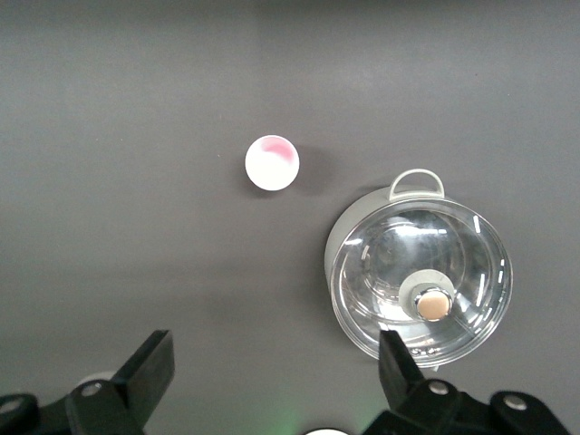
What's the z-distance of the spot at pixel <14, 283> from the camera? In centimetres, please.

63.9 centimetres

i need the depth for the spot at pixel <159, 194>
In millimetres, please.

594 millimetres

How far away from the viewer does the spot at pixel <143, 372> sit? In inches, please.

4.9 inches

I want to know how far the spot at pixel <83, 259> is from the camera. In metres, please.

0.624 metres

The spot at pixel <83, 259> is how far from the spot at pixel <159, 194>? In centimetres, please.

19.0 centimetres

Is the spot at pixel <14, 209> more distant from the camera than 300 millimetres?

yes

